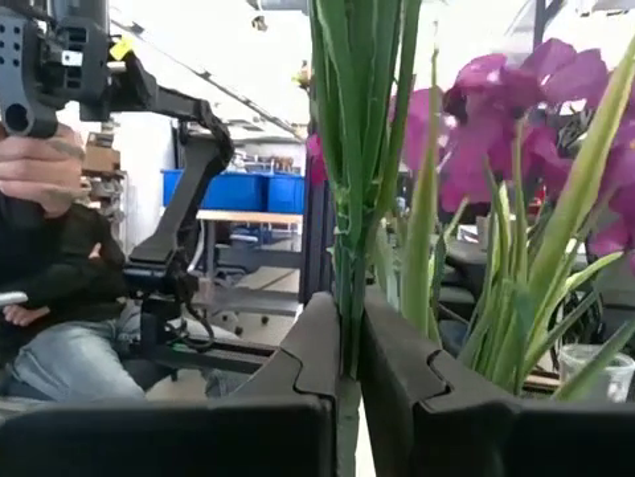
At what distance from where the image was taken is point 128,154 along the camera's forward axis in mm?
3499

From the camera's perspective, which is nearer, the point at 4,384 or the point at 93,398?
the point at 93,398

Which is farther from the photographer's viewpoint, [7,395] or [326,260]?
[7,395]

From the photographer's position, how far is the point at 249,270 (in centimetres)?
301.8

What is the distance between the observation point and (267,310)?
2.649 meters

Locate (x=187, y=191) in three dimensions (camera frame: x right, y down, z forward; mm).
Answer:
(-208, -75, 679)

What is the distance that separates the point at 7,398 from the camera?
1.208 metres

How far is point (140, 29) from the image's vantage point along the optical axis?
347.2 centimetres

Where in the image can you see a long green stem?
(351,172)

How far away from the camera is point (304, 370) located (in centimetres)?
6.6

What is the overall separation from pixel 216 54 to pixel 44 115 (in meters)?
3.918

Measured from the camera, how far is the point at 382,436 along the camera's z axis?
80mm

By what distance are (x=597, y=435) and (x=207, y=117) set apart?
0.723 metres

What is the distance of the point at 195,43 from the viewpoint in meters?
3.753

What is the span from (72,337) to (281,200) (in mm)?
1237

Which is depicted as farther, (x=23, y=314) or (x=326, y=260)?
(x=23, y=314)

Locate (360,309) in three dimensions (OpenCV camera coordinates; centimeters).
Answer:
(1.0, 1.6, 9.6)

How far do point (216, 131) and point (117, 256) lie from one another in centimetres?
99.5
